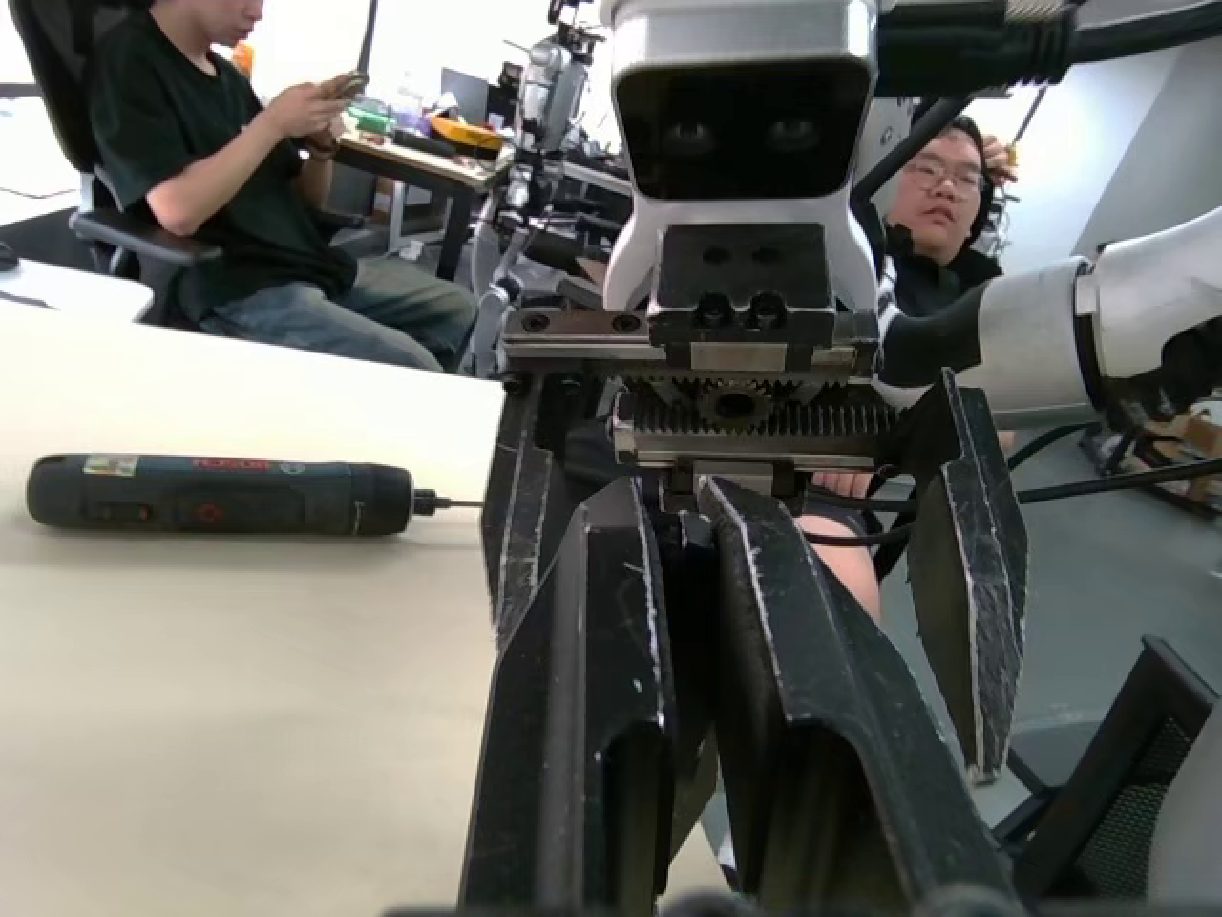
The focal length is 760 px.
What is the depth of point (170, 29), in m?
1.181
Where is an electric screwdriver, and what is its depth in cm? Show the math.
Location: (212, 493)
Edge pixels: (238, 533), (240, 458)
Size in the image = √((240 - 238)² + (533 - 458)²) = 75 px
Physical size ≈ 3.8 cm
Distance from the camera = focal length · physical size / size in the image = 760 · 3.8 / 75 = 38.5 cm
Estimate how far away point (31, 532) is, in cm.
34.3
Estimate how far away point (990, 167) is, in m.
1.029
